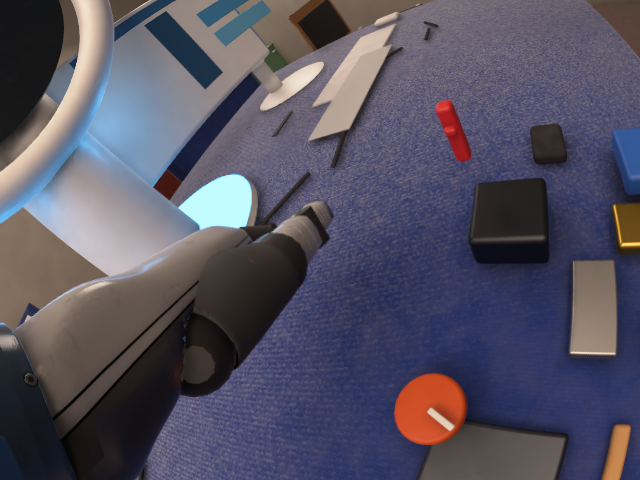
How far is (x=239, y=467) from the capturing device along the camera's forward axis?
0.347 metres

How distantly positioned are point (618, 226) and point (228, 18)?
127.9 cm

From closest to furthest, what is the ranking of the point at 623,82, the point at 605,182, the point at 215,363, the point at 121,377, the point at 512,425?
the point at 121,377 → the point at 215,363 → the point at 512,425 → the point at 605,182 → the point at 623,82

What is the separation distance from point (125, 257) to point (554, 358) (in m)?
0.768

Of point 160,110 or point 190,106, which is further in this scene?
point 190,106

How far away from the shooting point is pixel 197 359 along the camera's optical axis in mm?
90

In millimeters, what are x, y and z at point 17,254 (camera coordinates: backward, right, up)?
(-2164, -3012, -144)

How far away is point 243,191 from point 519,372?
27.13 inches

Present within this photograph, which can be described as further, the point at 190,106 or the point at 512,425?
the point at 190,106

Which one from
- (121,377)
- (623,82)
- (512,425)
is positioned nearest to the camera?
(121,377)

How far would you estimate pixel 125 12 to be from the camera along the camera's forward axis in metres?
2.845

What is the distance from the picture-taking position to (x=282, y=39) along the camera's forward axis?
3.188m

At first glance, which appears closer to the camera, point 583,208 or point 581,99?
point 583,208

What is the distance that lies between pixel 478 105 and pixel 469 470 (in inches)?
21.96

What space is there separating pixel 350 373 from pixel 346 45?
135.5cm

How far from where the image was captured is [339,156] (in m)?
0.663

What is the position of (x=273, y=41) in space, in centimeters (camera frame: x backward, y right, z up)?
(-324.7, -55.0, 234.6)

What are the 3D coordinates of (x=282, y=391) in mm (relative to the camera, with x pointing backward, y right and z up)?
(-391, -50, -202)

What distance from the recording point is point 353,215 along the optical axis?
52.2 centimetres

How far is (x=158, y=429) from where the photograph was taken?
0.073 meters

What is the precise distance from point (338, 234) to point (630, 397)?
455mm

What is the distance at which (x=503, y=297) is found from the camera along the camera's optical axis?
0.978 feet

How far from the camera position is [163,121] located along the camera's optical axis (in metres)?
0.815
